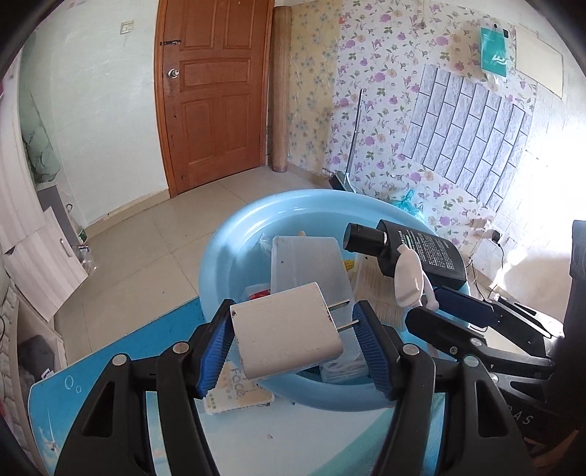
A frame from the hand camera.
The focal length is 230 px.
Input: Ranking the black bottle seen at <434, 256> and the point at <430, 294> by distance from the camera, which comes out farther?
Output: the black bottle seen at <434, 256>
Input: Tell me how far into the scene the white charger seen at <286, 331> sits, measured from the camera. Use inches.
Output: 3.8 inches
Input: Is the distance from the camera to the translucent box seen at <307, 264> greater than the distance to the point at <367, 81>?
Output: no
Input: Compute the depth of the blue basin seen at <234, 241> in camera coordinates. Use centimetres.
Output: 21.5 centimetres
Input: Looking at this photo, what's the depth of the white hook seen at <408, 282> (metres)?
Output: 0.129 metres
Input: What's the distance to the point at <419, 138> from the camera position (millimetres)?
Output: 1006 millimetres
